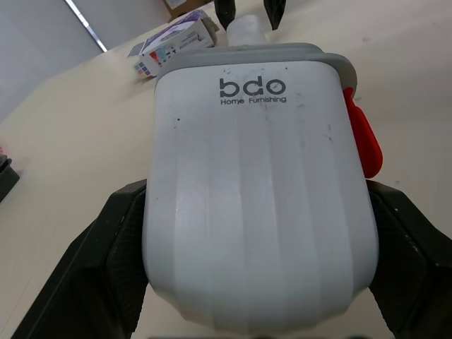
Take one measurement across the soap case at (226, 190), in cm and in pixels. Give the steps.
True size: about 5.8 cm
Endpoints: (146, 195), (366, 184)
Size in the image = sqrt((366 - 146)^2 + (195 - 184)^2) = 220 px
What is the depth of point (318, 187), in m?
0.067
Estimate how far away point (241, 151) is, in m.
0.071
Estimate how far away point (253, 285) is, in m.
0.061
